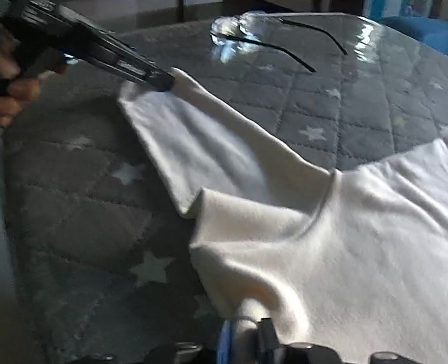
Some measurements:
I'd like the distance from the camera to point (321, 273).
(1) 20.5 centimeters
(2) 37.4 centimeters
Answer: 1
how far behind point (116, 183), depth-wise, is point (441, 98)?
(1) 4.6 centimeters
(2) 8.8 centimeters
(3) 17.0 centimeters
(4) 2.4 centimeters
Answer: 3
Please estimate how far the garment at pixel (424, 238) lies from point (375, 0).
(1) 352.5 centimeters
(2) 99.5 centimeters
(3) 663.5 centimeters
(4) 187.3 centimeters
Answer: 1
